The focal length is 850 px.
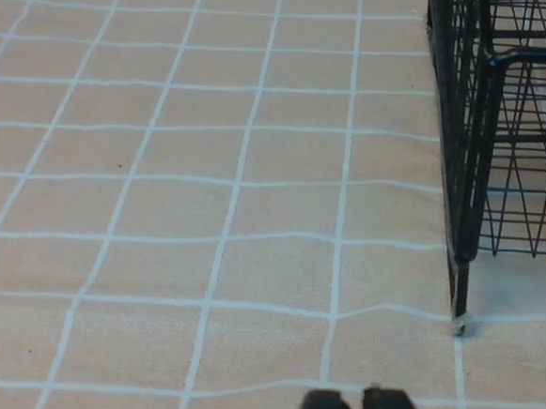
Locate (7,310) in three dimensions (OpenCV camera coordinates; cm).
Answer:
(-10.1, 4.0, 33.1)

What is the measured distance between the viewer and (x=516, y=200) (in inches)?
14.45

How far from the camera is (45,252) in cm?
35.6

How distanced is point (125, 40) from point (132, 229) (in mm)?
167

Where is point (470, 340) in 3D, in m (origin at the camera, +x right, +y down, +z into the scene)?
(0.073, 0.050, 0.306)

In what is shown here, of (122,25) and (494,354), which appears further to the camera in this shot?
(122,25)

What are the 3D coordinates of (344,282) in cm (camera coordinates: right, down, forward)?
(2.8, 3.1, 33.3)

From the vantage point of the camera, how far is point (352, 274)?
336 mm

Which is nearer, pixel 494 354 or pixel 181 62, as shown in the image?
pixel 494 354

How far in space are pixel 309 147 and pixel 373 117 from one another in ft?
0.136

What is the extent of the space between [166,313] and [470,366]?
0.115 meters

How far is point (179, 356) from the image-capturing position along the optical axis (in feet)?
1.010

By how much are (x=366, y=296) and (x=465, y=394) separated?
5.8 cm

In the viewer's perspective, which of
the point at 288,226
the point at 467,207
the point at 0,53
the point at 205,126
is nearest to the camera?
the point at 467,207

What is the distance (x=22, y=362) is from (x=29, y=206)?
0.092 m

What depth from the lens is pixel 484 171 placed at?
266 mm

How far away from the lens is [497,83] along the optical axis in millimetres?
237

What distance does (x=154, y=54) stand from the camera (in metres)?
0.480

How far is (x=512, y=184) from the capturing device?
374 millimetres

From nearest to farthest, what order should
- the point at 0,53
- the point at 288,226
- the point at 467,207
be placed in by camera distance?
1. the point at 467,207
2. the point at 288,226
3. the point at 0,53

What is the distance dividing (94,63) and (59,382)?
223 mm

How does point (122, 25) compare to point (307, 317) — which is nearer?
point (307, 317)

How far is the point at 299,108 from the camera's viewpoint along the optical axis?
17.09 inches
